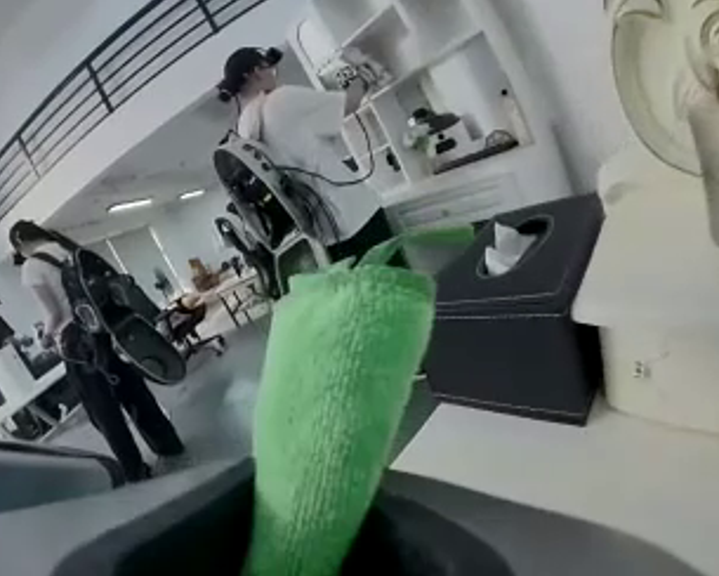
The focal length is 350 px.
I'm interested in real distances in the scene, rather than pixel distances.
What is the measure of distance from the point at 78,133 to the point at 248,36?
7.529 feet

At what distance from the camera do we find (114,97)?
9.995ft

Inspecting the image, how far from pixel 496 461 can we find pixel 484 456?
1.0cm

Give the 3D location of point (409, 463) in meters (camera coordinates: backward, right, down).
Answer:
(-0.256, 0.041, 0.132)

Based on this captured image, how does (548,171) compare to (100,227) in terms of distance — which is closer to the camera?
(548,171)

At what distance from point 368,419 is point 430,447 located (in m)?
0.22

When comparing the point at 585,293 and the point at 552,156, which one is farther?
the point at 552,156

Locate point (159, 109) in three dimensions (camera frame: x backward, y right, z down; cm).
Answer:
(-307.2, -201.2, -188.9)

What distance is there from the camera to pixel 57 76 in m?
2.83

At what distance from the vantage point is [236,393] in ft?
7.63

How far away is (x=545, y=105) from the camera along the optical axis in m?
1.48

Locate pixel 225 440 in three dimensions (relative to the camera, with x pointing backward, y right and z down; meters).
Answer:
(-1.808, -0.731, 0.868)

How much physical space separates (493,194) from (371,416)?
4.416 ft

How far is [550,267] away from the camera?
230mm

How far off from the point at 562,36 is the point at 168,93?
136.27 inches

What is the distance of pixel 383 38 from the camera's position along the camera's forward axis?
1.70 meters

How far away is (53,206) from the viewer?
10.859 ft

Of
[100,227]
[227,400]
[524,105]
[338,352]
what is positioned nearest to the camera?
[338,352]

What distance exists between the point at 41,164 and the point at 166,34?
7.447 feet

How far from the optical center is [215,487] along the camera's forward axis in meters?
0.08

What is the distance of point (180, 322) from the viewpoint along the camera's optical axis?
3123mm

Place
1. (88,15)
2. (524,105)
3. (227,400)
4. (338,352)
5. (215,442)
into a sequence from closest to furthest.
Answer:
1. (338,352)
2. (524,105)
3. (215,442)
4. (227,400)
5. (88,15)

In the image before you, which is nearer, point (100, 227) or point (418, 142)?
point (418, 142)
